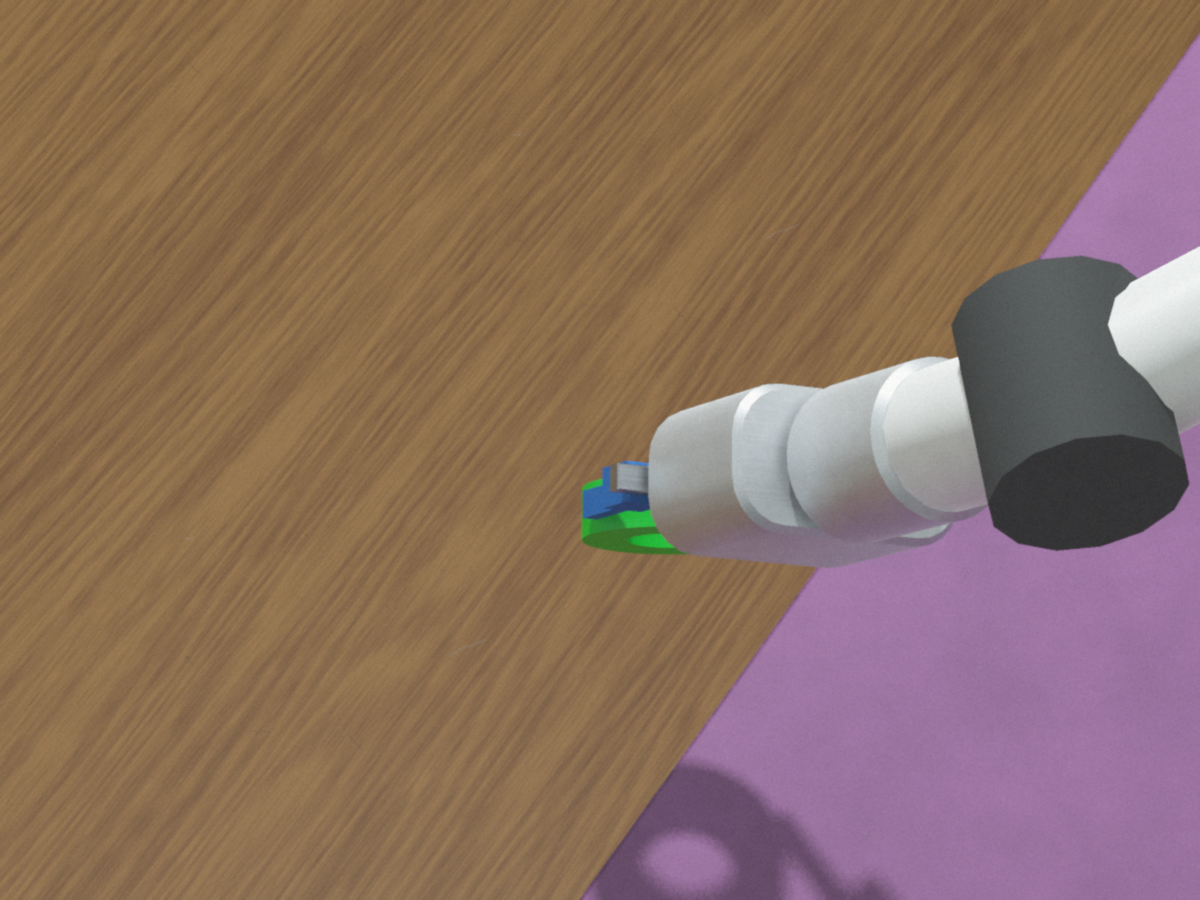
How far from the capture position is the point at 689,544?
1.63m

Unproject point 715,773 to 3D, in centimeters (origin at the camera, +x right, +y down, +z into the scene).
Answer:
(4.3, 12.2, 177.9)

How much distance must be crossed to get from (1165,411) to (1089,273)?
0.167 ft

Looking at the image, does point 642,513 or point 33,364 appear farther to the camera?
point 33,364

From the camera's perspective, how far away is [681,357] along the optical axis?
2913 mm

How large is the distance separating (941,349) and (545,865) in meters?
0.44

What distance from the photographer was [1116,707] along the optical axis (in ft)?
5.89

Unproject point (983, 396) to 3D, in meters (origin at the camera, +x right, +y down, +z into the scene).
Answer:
(0.120, -0.017, 1.480)

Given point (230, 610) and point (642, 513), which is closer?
point (642, 513)

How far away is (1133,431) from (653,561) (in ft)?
4.54

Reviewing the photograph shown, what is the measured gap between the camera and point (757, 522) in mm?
1585

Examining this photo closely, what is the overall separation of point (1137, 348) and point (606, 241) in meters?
1.50

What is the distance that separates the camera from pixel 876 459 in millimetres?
1543

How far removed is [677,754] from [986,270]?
40.4cm

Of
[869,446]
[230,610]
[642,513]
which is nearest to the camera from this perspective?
[869,446]

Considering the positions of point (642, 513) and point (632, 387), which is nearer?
point (642, 513)

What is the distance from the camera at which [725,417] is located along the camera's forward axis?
5.227 ft

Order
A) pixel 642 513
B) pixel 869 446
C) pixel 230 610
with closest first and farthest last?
pixel 869 446
pixel 642 513
pixel 230 610

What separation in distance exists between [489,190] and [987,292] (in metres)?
1.51

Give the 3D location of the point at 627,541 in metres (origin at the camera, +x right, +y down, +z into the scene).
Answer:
(0.010, 0.033, 1.709)

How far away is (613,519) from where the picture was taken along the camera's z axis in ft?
5.52

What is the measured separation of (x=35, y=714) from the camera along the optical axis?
2.76m

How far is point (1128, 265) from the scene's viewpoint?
1.92 metres
